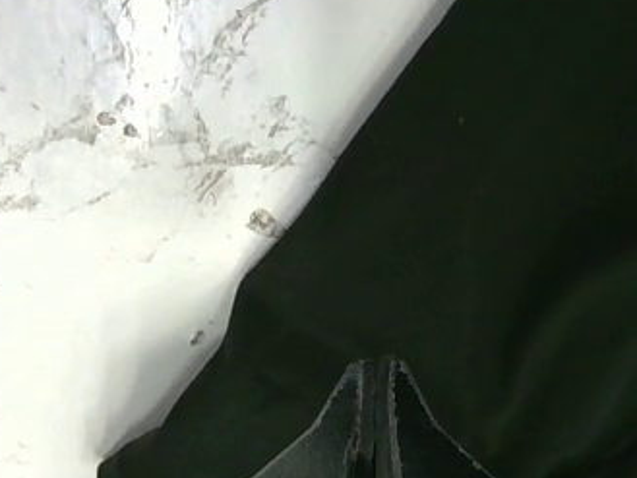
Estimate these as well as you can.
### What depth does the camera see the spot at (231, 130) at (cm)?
17.3 centimeters

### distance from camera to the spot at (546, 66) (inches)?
6.4 inches

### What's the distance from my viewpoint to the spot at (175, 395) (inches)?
8.6 inches

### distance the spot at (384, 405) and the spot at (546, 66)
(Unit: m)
0.087 meters

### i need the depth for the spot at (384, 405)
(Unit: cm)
11.5 centimeters

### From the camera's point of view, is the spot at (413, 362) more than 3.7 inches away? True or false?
True

